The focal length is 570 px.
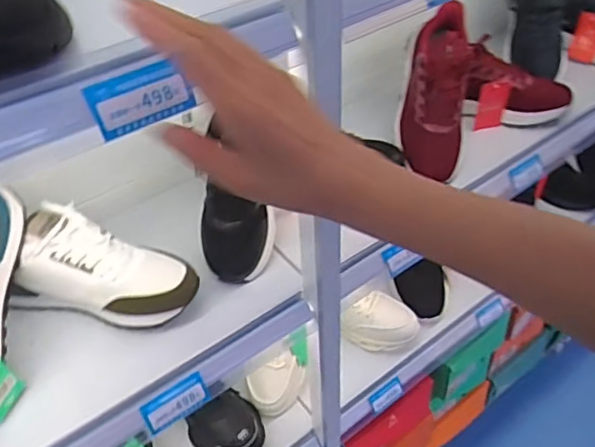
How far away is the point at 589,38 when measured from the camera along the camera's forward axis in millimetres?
1048

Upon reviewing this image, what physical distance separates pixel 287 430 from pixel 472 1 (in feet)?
2.83

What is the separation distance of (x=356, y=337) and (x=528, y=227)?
0.79m

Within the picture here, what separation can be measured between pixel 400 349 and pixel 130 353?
53.0cm

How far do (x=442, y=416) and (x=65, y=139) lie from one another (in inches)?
47.38

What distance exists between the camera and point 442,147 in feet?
2.73

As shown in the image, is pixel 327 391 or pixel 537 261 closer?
pixel 537 261

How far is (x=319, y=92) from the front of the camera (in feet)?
1.62

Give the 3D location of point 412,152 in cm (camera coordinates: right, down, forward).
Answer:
(17.4, -10.8, 85.6)

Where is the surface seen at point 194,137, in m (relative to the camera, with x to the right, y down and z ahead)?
(-0.059, -0.049, 0.326)

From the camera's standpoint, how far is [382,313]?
1.06 metres

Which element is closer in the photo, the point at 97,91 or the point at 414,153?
the point at 97,91

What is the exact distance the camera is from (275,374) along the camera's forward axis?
983mm

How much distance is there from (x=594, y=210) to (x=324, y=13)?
1.17 meters

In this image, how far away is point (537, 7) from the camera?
0.97 metres

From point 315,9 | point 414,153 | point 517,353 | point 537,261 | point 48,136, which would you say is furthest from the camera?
point 517,353

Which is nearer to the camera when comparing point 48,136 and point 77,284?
point 48,136

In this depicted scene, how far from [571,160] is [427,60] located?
2.490ft

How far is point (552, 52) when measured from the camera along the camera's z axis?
1.02m

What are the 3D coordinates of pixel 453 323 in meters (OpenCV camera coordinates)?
(0.310, 0.199, 1.131)

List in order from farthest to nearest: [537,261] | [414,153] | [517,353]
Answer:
1. [517,353]
2. [414,153]
3. [537,261]

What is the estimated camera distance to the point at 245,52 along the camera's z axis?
1.066 ft

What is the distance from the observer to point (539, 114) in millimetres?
897
